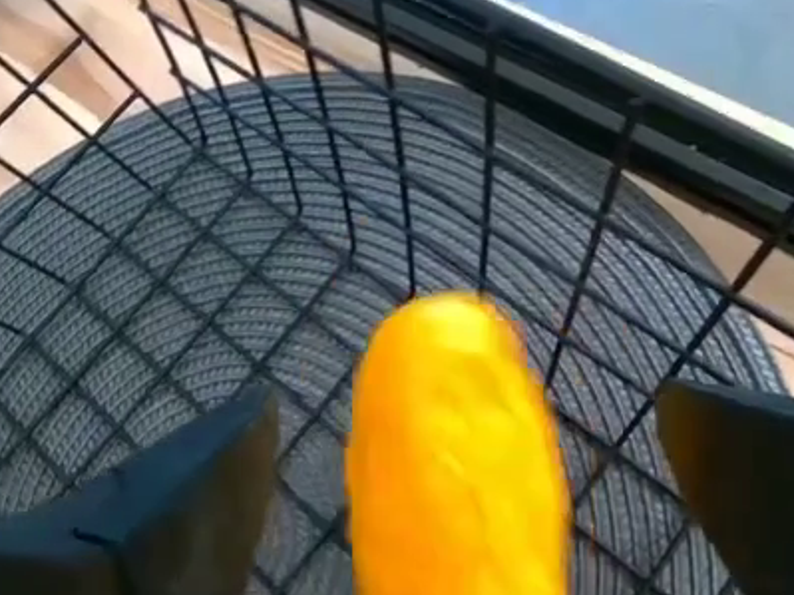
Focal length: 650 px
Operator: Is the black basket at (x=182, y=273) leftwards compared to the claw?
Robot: yes
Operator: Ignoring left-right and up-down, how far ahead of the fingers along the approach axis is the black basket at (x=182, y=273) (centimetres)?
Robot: 14.7 centimetres
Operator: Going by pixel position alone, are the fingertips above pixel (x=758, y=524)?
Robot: yes
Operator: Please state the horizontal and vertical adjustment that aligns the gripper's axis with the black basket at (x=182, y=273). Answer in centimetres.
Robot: left 10.2 centimetres / down 2.5 centimetres
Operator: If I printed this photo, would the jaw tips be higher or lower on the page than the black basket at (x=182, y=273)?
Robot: lower
